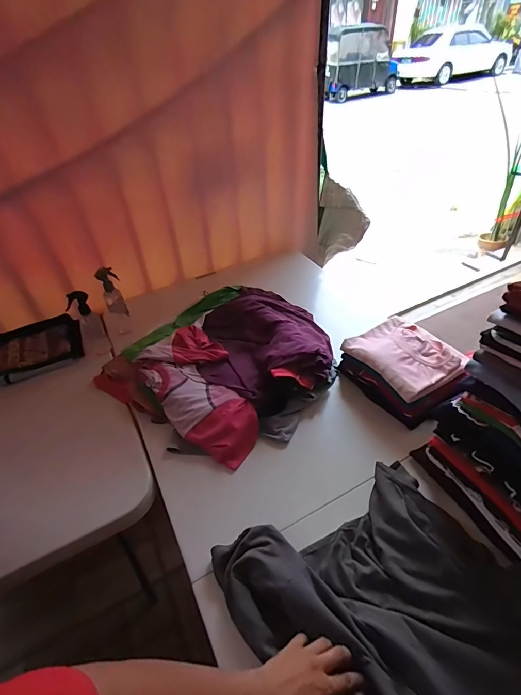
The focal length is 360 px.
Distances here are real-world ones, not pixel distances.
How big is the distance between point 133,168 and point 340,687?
118.6cm

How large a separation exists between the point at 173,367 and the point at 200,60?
2.574 ft

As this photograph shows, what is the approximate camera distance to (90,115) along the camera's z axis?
3.389 feet

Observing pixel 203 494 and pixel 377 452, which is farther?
pixel 377 452

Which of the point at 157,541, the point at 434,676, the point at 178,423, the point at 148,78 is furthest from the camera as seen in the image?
the point at 157,541

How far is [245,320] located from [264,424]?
0.340m

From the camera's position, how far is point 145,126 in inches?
37.34

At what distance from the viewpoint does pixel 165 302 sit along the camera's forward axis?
130.3 cm

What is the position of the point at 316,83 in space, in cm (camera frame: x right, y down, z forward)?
(17.6, -82.7, 114.1)

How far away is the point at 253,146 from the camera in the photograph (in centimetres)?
111.8

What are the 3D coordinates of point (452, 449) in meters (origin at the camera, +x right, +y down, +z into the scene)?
(0.335, 0.178, 0.635)

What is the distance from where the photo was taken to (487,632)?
532mm

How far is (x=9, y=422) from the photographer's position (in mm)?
915

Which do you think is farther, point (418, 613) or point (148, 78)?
point (148, 78)

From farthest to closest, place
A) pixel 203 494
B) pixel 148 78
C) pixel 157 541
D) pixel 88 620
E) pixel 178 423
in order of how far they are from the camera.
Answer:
pixel 157 541
pixel 88 620
pixel 148 78
pixel 178 423
pixel 203 494

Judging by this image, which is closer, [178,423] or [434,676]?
[434,676]

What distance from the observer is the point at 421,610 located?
549 millimetres

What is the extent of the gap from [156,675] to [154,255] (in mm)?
1093

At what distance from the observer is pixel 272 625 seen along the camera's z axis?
1.739ft

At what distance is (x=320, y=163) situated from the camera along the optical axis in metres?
1.306

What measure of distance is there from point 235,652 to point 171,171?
1.114 meters

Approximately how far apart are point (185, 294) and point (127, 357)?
0.459 meters

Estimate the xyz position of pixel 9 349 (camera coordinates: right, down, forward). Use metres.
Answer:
(-0.684, 0.005, 0.989)
